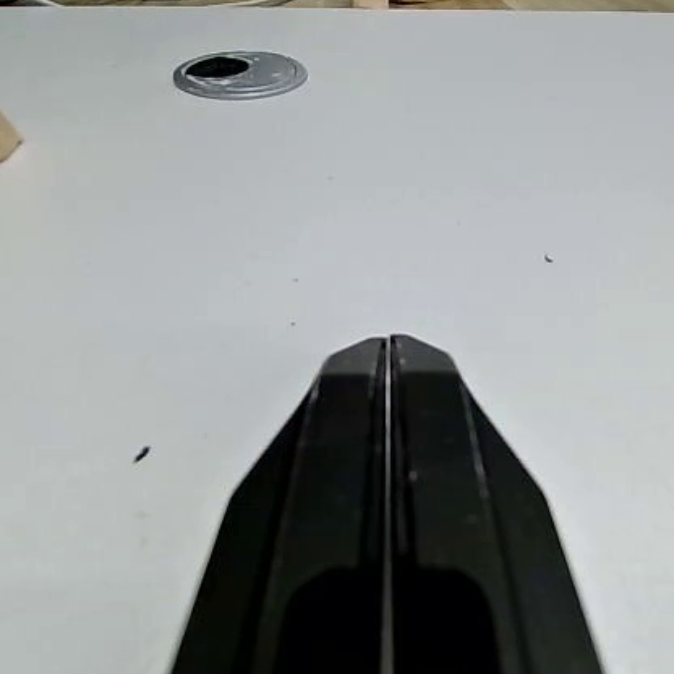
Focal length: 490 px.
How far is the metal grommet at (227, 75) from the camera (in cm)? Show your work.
True size: about 6.5 cm
Edge pixels: (174, 75), (307, 75)
Size in the image = 307 - 174 = 133 px
Depth = focal length * true size / size in the image = 490 * 6.5 / 133 = 23.9 cm
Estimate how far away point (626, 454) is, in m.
0.107
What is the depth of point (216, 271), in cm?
14.4
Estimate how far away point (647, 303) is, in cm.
14.2
